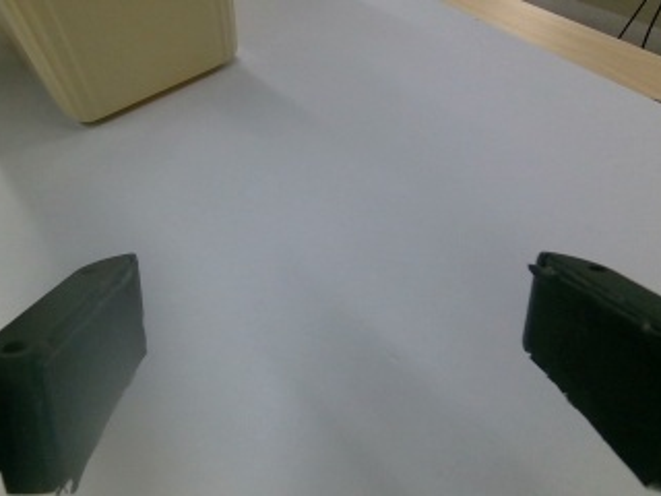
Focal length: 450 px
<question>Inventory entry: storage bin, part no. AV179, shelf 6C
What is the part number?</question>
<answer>The part number is AV179.</answer>
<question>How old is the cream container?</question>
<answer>Can't tell from the photo.</answer>
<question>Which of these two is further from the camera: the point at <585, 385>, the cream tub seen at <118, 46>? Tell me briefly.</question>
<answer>The cream tub seen at <118, 46> is the farther one.</answer>
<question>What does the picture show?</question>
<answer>Two dark gripper fingers reach over a pale, smooth surface, with part of a cream container at the top left and a light wood-coloured strip at the top right.</answer>
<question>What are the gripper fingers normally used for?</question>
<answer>They are used for grasping and holding objects.</answer>
